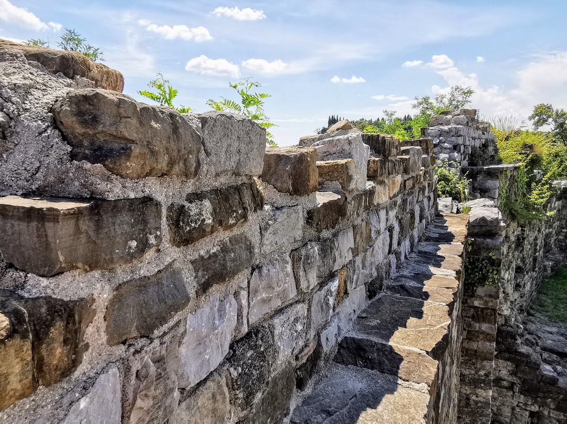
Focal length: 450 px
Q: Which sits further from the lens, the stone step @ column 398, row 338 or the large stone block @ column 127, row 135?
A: The stone step.
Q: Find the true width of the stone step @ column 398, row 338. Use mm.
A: 453 millimeters.
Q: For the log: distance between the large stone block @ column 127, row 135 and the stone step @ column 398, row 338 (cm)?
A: 138.5 centimeters.
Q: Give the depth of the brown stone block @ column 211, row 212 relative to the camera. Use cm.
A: 114.2 centimeters.
